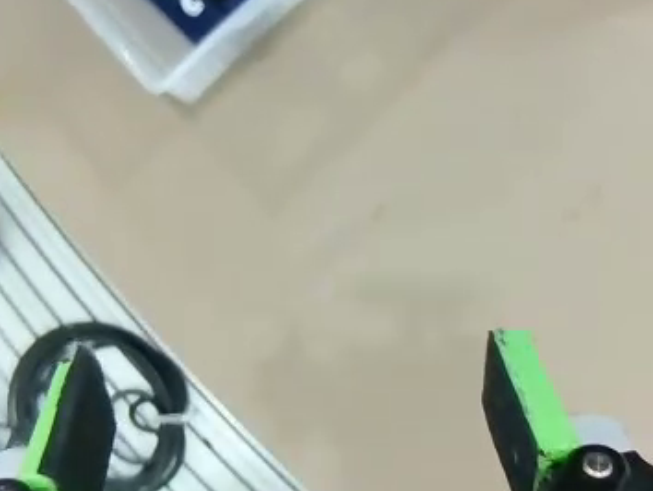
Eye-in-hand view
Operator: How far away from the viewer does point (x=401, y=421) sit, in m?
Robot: 0.456 meters
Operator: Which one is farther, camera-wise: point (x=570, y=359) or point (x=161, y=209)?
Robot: point (x=161, y=209)
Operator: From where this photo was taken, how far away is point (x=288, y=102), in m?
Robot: 0.495 meters
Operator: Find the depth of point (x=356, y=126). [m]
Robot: 0.484 meters
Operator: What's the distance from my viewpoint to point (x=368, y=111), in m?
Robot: 0.484 meters
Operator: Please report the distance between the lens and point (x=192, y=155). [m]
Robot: 0.507 meters
